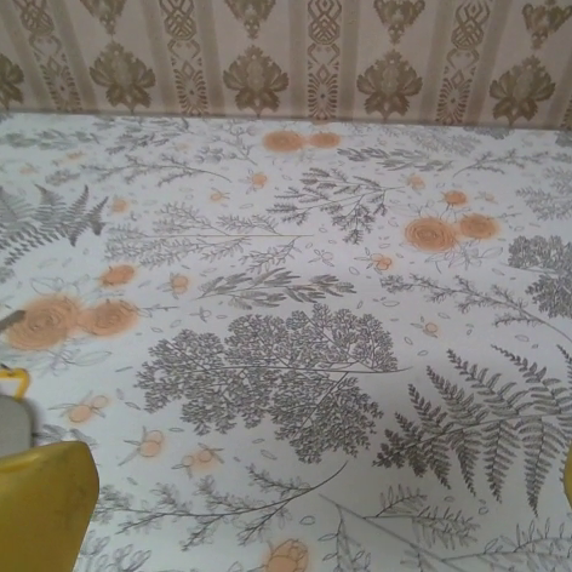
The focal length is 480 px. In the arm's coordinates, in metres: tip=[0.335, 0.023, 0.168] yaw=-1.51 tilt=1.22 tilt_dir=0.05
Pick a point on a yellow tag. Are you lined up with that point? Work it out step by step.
Yellow tag: at (16, 375)
Where the gripper would land if lowered straight down: below the picture
Offset right in the picture ≈ -0.182 m
Offset up in the picture ≈ 0.118 m
Picture right, in the arm's axes = (cos(yaw), sin(yaw)) = (cos(-1.51), sin(-1.51)) = (0.061, -0.998)
Picture up, in the arm's axes = (-sin(yaw), cos(yaw)) = (0.998, 0.061)
Move = offset right × picture right + offset up × picture up = -0.182 × (0.061, -0.998) + 0.118 × (0.998, 0.061) = (0.107, 0.189) m
New position = tip + move = (0.335, 0.023) + (0.107, 0.189) = (0.442, 0.212) m
Distance to move = √(0.107² + 0.189²) = 0.217 m
Lined up (within 0.02 m)? 0.217 ≥ 0.02, so no
